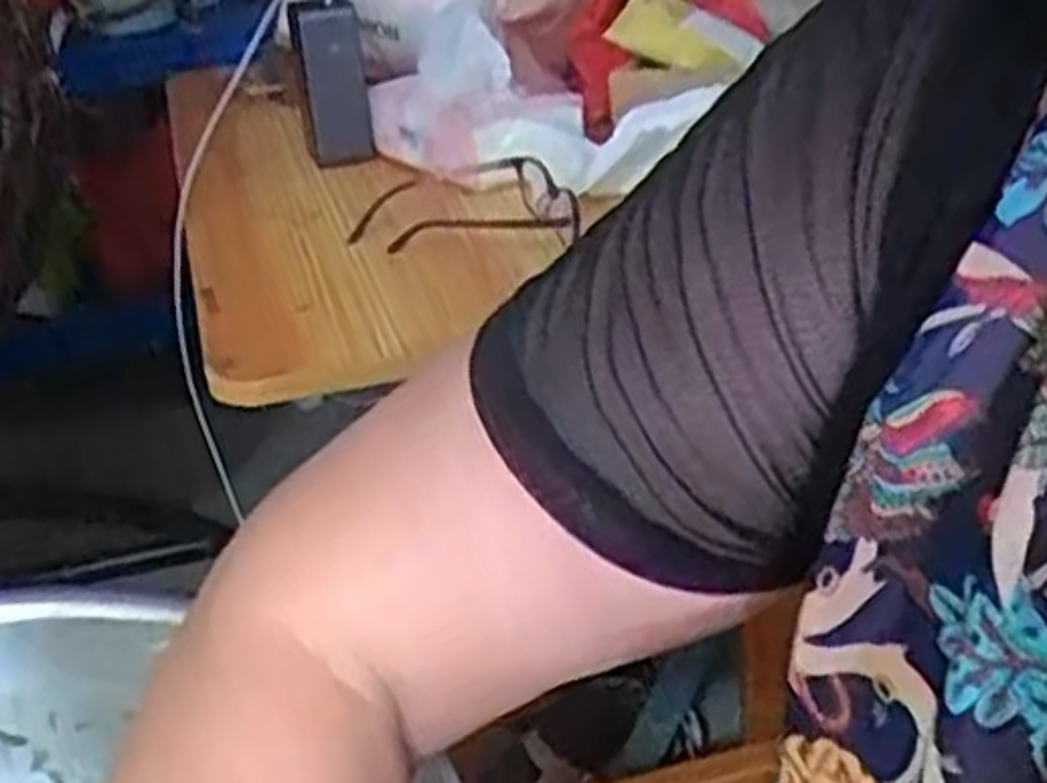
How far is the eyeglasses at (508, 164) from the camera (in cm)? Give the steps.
Opposite edges: (346, 239), (581, 221)
Physical size ≈ 16.6 cm
Size in pixels = √((581 - 346)² + (239 - 221)²) = 236 px
Focal length ≈ 1280 px
Depth = focal length × physical size / size in pixels = 1280 × 16.6 / 236 = 90.0 cm
